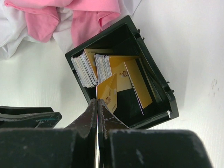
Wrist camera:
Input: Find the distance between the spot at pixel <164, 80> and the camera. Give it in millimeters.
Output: 222 mm
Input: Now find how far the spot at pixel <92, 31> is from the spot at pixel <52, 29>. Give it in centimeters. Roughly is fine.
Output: 8 cm
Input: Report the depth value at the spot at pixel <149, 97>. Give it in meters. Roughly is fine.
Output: 0.28 m
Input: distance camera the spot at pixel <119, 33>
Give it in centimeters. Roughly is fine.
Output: 25 cm
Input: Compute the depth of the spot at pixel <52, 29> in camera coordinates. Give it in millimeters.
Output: 299 mm
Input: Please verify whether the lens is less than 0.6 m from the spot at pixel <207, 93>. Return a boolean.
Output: true
